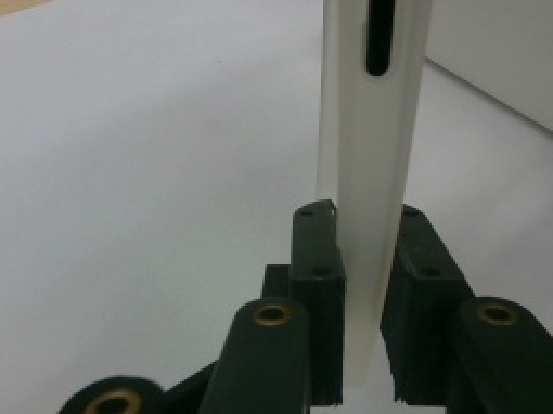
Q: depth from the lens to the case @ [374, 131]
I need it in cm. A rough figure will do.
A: 7
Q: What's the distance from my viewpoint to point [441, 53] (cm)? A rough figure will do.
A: 29
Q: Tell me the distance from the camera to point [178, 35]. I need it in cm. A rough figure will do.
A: 32
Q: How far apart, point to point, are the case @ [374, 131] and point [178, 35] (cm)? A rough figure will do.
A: 28
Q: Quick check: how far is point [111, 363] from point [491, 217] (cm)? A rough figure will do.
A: 18
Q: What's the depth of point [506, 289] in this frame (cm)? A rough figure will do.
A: 20
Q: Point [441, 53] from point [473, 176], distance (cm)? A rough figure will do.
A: 9
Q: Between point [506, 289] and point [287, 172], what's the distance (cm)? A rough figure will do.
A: 12
